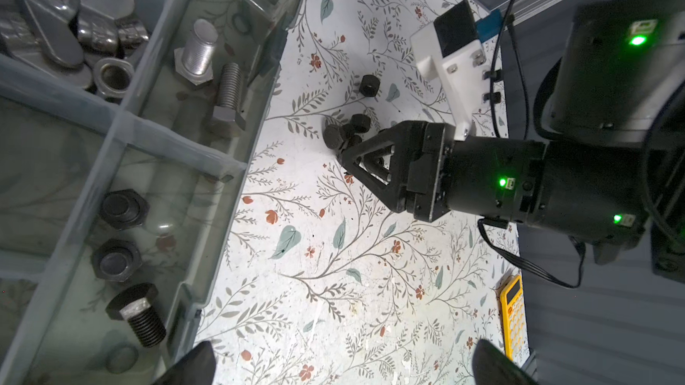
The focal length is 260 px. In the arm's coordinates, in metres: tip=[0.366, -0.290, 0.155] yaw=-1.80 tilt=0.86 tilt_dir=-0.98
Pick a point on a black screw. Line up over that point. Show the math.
Black screw: at (130, 307)
Spot straight below the gripper: (229, 296)
Offset right in the image ≈ -0.060 m
Offset up in the image ≈ 0.006 m (as if seen from straight overhead; perspective puts the point's pixel below the landing spot)
Image right, in the arm's axes = (cos(yaw), sin(yaw)) = (cos(-1.80), sin(-1.80)) = (-0.227, -0.974)
Image up, in the arm's axes = (-sin(yaw), cos(yaw)) = (0.974, -0.227)
Move = offset right * image right + offset up * image up = -0.060 * (-0.227, -0.974) + 0.006 * (0.974, -0.227) = (0.019, 0.057) m
New position = tip + move = (0.366, -0.290) + (0.019, 0.057) = (0.385, -0.233) m
Distance to move = sqrt(0.019^2 + 0.057^2) = 0.060 m
Lined up before the move (within 0.02 m)? 0.060 >= 0.02, so no
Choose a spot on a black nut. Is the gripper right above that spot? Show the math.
Black nut: at (125, 209)
Spot straight below the gripper: (229, 296)
Offset right in the image ≈ -0.066 m
Offset up in the image ≈ 0.057 m
Image right, in the arm's axes = (cos(yaw), sin(yaw)) = (cos(-1.80), sin(-1.80)) = (-0.227, -0.974)
Image up, in the arm's axes = (-sin(yaw), cos(yaw)) = (0.974, -0.227)
Move = offset right * image right + offset up * image up = -0.066 * (-0.227, -0.974) + 0.057 * (0.974, -0.227) = (0.070, 0.051) m
New position = tip + move = (0.366, -0.290) + (0.070, 0.051) = (0.436, -0.239) m
Distance to move = sqrt(0.070^2 + 0.051^2) = 0.087 m
Lined up (within 0.02 m)? 0.087 >= 0.02, so no
